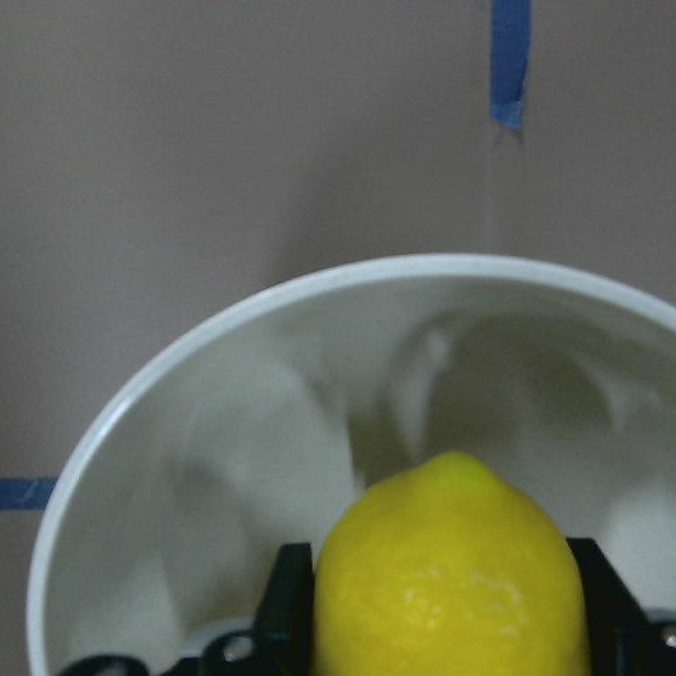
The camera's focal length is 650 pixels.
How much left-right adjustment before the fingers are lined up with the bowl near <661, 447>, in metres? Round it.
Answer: 0.06 m to the right
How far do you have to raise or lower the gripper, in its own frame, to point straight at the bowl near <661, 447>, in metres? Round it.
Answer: 0.03 m up
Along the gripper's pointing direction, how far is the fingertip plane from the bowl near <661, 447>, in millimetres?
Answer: 21 mm
